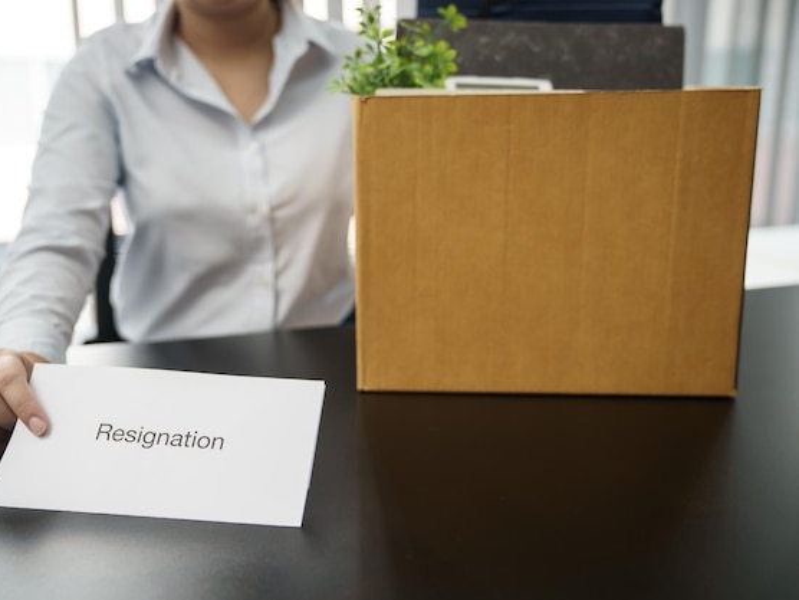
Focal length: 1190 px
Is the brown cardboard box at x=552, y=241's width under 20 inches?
yep

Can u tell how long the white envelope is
9.0 inches

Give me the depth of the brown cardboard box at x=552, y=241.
40.6 inches

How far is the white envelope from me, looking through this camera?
34.6 inches

